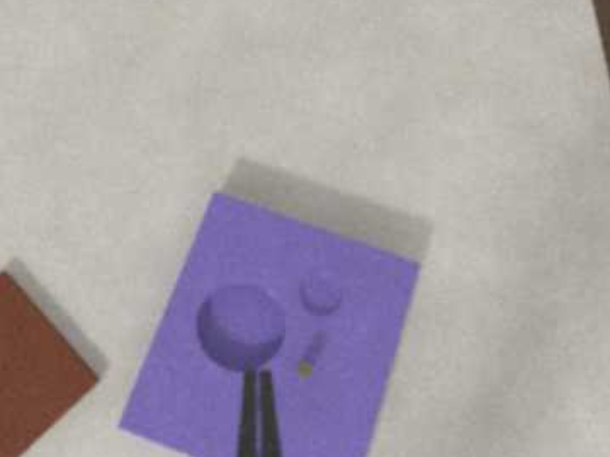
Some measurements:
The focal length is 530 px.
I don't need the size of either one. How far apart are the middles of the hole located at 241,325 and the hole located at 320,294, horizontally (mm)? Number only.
52
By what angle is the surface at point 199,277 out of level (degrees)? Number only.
0
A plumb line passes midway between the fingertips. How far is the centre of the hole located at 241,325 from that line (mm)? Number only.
31
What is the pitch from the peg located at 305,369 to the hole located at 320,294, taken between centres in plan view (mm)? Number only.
46
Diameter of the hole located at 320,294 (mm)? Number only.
27
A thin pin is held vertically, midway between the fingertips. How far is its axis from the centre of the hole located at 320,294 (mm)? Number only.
63
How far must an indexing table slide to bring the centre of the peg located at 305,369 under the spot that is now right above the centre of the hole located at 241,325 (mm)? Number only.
45
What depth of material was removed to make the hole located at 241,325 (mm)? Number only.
10
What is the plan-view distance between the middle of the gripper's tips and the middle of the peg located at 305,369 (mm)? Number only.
29
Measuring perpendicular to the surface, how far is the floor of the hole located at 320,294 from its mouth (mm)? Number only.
4
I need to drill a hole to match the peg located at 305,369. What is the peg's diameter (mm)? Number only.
8
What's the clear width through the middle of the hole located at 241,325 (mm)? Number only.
54
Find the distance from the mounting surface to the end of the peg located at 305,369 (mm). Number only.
12
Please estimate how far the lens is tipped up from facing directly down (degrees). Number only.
16
